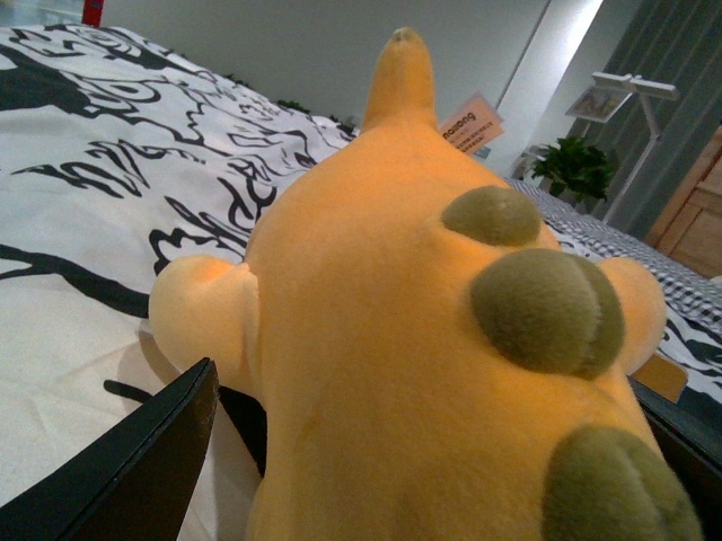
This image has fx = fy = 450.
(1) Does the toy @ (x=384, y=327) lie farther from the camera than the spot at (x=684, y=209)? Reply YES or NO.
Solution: NO.
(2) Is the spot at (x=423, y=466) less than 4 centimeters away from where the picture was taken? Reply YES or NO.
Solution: NO.
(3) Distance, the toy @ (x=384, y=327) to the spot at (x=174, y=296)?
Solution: Around 10.5 centimeters.
